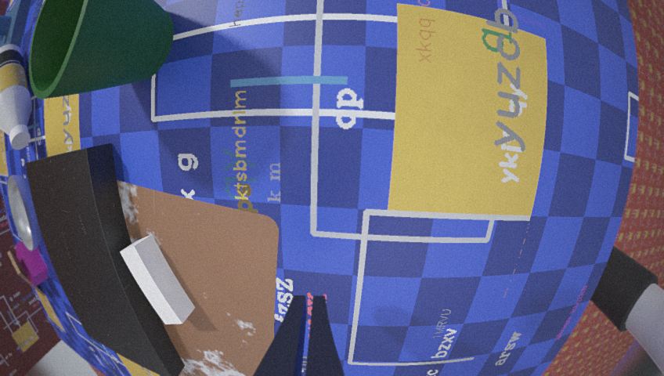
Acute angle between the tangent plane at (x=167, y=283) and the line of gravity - 0°
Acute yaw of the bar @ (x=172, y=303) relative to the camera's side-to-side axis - 69°
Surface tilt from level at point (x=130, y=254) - 0°
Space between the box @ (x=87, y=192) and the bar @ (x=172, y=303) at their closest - 0.009 m
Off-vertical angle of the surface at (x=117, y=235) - 0°
